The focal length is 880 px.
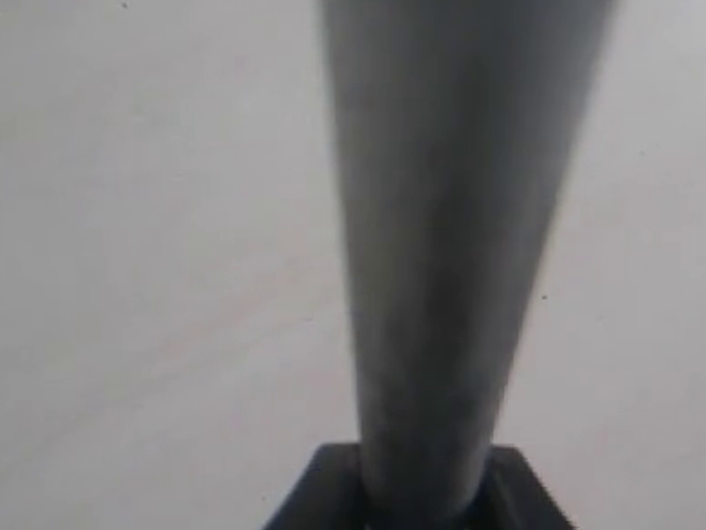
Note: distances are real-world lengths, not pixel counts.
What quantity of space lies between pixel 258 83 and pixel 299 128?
19 mm

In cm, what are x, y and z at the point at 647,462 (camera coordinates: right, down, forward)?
(11.4, 7.6, 33.5)

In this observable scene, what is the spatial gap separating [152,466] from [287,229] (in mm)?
87

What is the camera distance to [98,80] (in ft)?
0.91

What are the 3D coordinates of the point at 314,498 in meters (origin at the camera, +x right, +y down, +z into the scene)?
(-0.004, 0.026, 0.098)

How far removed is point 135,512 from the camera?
292 mm

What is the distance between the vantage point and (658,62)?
319 millimetres

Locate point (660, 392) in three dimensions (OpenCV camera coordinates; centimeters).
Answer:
(11.8, 4.9, 33.4)

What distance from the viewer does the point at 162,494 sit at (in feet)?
0.96

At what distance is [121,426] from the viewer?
28.8 cm

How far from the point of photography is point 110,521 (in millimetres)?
290

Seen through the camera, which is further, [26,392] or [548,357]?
[548,357]

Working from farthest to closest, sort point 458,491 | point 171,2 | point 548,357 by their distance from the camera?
1. point 548,357
2. point 171,2
3. point 458,491

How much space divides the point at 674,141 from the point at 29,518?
10.05 inches

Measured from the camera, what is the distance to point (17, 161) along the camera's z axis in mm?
273

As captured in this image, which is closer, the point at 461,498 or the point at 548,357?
the point at 461,498

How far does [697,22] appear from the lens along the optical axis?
0.32 meters

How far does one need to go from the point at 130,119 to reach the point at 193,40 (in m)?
0.03

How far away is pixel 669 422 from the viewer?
1.102ft

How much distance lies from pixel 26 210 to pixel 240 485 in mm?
111

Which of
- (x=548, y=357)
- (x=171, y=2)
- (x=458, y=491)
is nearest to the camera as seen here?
(x=458, y=491)

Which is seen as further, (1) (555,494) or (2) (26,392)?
(1) (555,494)

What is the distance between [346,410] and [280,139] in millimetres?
94
